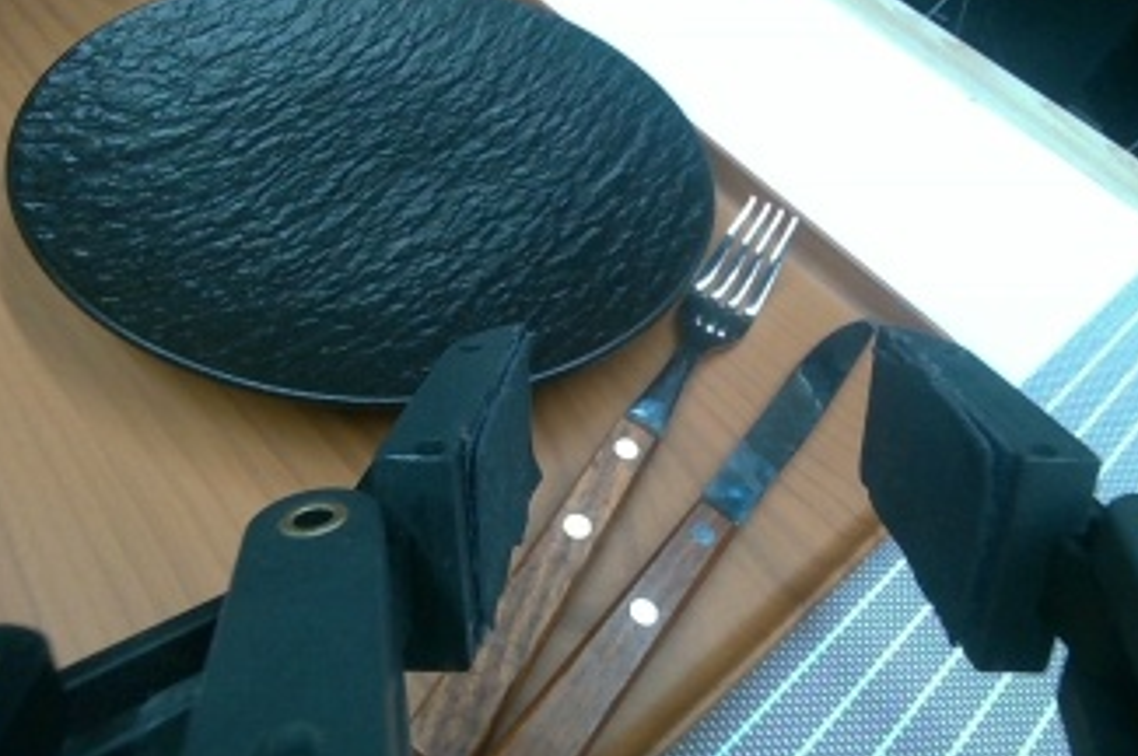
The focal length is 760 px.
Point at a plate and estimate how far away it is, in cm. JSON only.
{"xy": [348, 166], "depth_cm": 25.0}
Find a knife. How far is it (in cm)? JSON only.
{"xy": [705, 526], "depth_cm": 19.5}
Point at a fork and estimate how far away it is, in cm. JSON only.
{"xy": [719, 306], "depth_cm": 25.5}
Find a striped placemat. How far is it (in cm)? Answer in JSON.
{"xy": [866, 708], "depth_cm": 18.7}
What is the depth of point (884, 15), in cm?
46.4
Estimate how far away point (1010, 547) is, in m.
0.075
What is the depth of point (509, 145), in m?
0.273
